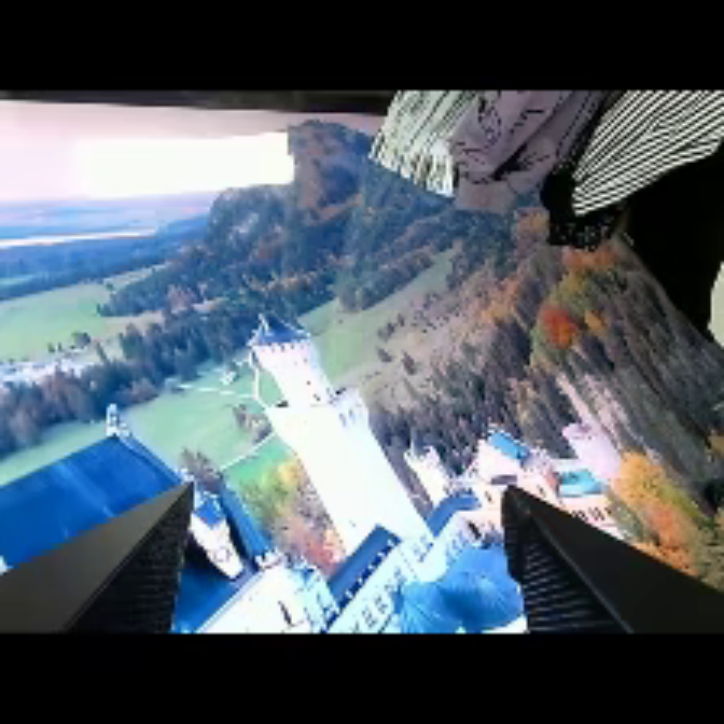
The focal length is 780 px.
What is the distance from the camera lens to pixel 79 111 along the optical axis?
0.751 m

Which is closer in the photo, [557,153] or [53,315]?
[53,315]

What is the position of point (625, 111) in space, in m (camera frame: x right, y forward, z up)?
(0.306, 0.826, 0.281)

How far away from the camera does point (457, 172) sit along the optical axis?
0.899 metres

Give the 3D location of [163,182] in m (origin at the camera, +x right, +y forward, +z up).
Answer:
(-0.166, 0.739, 0.184)

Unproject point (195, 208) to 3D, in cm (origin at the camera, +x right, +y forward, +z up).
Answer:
(-13.4, 73.4, 15.8)

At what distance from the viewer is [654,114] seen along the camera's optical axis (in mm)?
803

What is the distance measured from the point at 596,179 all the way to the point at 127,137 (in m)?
0.505

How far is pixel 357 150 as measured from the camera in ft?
2.988

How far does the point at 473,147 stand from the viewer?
87.4 cm

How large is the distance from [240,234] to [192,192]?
0.065 metres

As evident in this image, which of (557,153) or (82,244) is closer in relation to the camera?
(82,244)

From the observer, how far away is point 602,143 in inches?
33.54

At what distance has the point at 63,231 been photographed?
651mm

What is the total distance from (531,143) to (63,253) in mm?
532

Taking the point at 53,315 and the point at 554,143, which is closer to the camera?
the point at 53,315

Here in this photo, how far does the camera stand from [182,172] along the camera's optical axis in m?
0.759

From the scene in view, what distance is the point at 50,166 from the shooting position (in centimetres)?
69.0

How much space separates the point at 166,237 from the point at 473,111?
0.374 metres

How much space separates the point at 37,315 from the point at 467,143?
0.517 m

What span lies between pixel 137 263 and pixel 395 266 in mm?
270
